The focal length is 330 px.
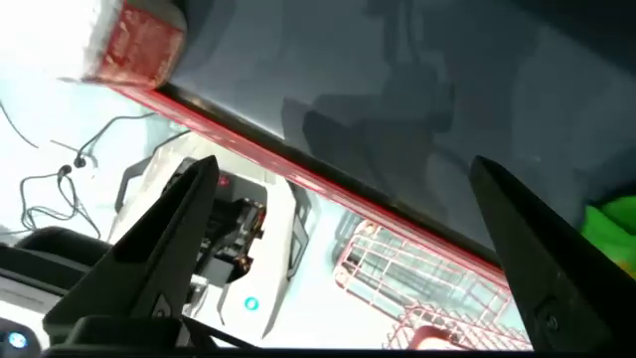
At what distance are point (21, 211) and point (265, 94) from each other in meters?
1.45

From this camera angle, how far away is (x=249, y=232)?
103.8 centimetres

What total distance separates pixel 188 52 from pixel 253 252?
2.868ft

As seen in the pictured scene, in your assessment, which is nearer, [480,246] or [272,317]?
[480,246]

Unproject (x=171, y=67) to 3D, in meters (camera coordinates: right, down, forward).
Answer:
(-0.103, -0.077, 0.227)

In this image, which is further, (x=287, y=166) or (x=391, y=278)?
(x=391, y=278)

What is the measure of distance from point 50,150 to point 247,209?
2.387ft

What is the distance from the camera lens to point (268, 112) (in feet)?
0.77

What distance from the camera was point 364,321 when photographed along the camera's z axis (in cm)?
123.6

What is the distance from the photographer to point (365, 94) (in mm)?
220

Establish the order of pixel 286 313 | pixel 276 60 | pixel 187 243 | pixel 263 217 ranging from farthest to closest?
pixel 286 313 → pixel 263 217 → pixel 276 60 → pixel 187 243

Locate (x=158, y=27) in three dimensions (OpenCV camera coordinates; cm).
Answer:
(-9.1, -8.6, 18.6)

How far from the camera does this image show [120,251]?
0.08 m

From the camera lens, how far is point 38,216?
1.20m

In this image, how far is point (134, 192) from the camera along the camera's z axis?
3.139 ft

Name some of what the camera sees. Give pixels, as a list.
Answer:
- wire cart [417, 279]

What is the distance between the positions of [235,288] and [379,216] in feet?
3.01

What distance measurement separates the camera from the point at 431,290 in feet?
3.83
